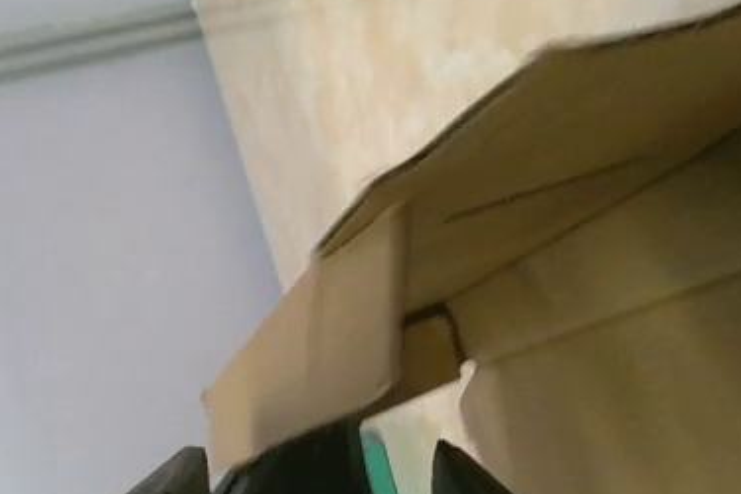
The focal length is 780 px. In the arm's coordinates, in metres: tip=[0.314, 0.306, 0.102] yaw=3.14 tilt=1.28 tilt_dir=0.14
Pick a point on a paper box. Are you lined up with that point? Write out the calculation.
Paper box: pixel (708, 388)
Spot straight below the gripper: (709, 357)
Error right in the image ≈ 0.004 m
Error up in the image ≈ -0.007 m
Image right, in the arm's axes = (cos(yaw), sin(yaw)) = (cos(3.14), sin(3.14)) = (-1.000, 0.002)
Image up, in the arm's axes = (-sin(yaw), cos(yaw)) = (-0.002, -1.000)
Move = error right * image right + error up * image up = 0.004 * (-1.000, 0.002) + (-0.007) * (-0.002, -1.000) = (-0.004, 0.007) m
New position = tip + move = (0.314, 0.306) + (-0.004, 0.007) = (0.310, 0.313) m
Distance to move = sqrt((-0.004)^2 + 0.007^2) = 0.008 m
Lined up (within 0.02 m)? 0.008 < 0.02, so yes
